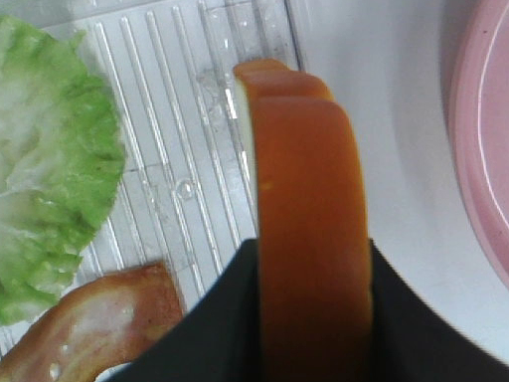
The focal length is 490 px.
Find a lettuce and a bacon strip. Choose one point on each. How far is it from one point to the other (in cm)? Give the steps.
Lettuce: pixel (55, 148), depth ≈ 20.3 cm
Bacon strip: pixel (110, 319), depth ≈ 22.7 cm
Gap across the image ≈ 8.0 cm
Depth gap = 22.7 − 20.3 = 2.4 cm
Straight-line distance = √(gap across the image² + depth gap²) = √(8.0² + 2.4²) = 8.4 cm
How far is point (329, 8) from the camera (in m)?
0.20
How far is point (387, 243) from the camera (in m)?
0.22
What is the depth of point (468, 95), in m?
0.19
